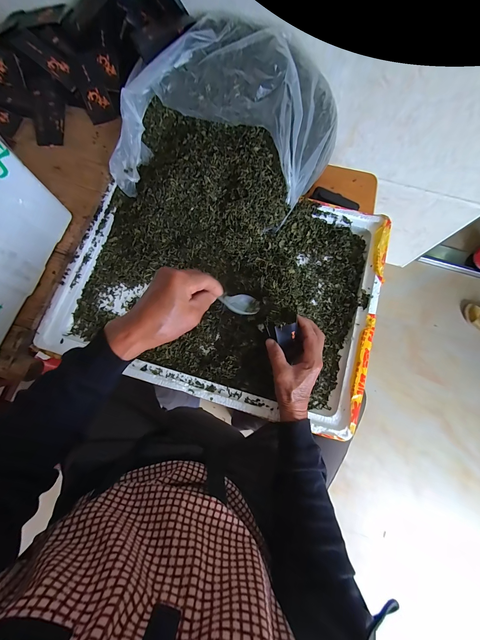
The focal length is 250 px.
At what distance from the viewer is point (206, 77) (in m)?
0.49

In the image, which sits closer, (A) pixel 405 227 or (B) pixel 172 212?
(B) pixel 172 212

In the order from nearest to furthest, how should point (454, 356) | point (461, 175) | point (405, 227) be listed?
1. point (461, 175)
2. point (405, 227)
3. point (454, 356)

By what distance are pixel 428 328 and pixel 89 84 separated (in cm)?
132.4

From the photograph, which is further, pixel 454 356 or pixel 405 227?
pixel 454 356

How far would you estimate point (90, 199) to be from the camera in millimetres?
513

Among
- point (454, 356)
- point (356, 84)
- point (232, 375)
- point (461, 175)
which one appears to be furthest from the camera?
point (454, 356)

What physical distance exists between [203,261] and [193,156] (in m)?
0.20

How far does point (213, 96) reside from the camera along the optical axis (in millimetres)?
494

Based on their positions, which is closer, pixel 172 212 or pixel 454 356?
pixel 172 212

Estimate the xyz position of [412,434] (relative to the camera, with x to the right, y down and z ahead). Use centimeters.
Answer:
(64.4, 42.7, 93.5)

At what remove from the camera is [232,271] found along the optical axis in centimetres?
51.7

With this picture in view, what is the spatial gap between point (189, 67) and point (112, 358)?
576mm

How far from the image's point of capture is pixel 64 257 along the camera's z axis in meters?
0.48

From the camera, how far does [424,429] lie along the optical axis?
0.94 meters

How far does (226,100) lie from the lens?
1.621 ft

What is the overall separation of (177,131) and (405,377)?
1.06m

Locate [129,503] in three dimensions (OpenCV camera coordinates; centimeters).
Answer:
(-13.3, 22.1, 30.1)

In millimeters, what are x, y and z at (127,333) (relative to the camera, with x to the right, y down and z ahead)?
(-125, 15, 278)

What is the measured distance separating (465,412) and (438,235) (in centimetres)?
71.2

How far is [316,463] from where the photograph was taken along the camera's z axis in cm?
36.7

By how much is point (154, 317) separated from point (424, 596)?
1.96 m

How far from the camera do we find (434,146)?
1.962ft
